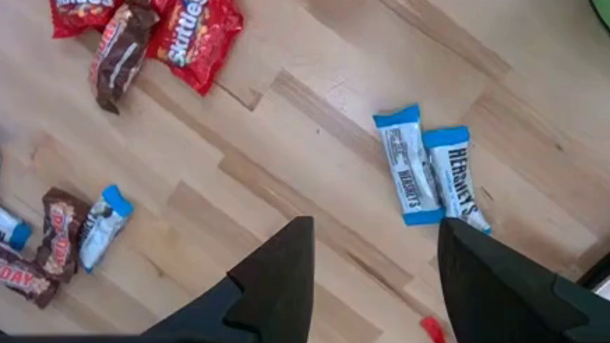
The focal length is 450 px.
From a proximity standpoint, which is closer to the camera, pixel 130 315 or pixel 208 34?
pixel 208 34

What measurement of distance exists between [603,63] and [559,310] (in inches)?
11.66

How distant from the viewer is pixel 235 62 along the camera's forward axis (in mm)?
356

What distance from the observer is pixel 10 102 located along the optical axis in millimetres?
420

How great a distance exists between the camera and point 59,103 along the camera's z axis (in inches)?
16.02

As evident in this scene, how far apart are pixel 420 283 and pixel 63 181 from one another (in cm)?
33.0

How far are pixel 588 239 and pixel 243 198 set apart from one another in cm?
27.2

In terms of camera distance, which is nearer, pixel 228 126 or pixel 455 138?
pixel 455 138

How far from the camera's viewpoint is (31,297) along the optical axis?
0.452m

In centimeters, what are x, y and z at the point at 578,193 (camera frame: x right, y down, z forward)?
(20.1, 1.6, 31.4)

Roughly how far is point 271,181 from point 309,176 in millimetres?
32

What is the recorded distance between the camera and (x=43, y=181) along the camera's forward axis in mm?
435

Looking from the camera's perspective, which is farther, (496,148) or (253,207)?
(253,207)

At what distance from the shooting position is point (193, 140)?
1.259 ft

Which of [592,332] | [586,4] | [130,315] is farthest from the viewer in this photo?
[130,315]

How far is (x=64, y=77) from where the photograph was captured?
399mm

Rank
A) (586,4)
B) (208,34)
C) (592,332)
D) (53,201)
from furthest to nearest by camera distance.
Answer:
(53,201), (208,34), (586,4), (592,332)

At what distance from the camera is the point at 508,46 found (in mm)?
301

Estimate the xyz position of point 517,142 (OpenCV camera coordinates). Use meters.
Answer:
(0.154, -0.021, 0.316)

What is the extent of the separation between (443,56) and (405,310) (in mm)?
209

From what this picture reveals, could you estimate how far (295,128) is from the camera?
0.358m

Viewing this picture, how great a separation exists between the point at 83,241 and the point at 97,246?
1.2 centimetres

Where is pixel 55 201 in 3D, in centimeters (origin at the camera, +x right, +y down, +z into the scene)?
(-21.3, 2.6, 40.8)
